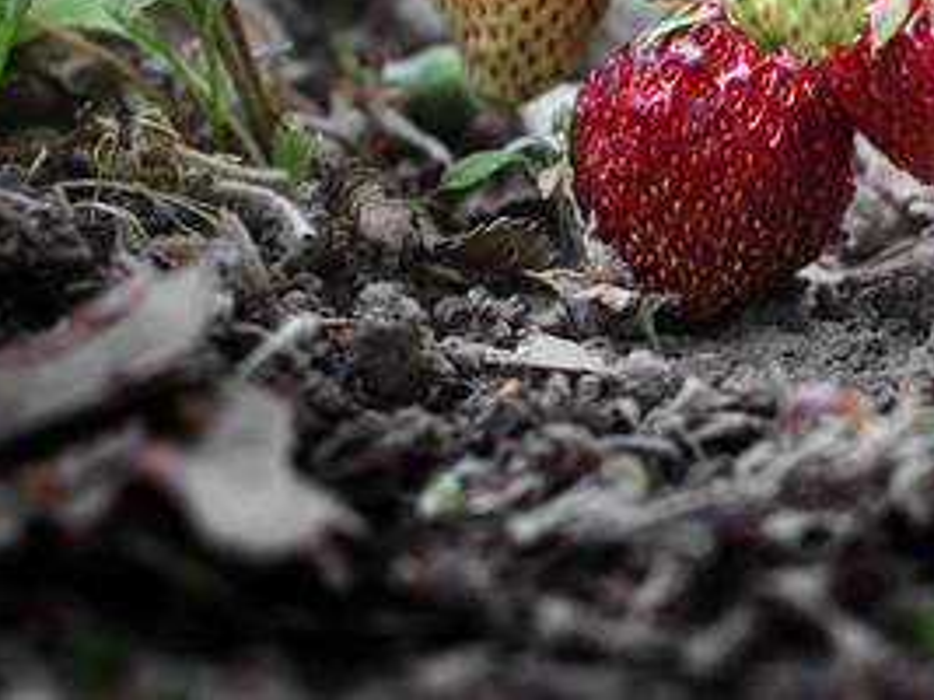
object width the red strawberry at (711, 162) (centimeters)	3
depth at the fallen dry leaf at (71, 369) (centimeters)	21
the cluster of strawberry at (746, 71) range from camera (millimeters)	267
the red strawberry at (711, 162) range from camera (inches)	10
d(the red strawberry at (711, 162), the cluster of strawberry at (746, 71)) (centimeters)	1
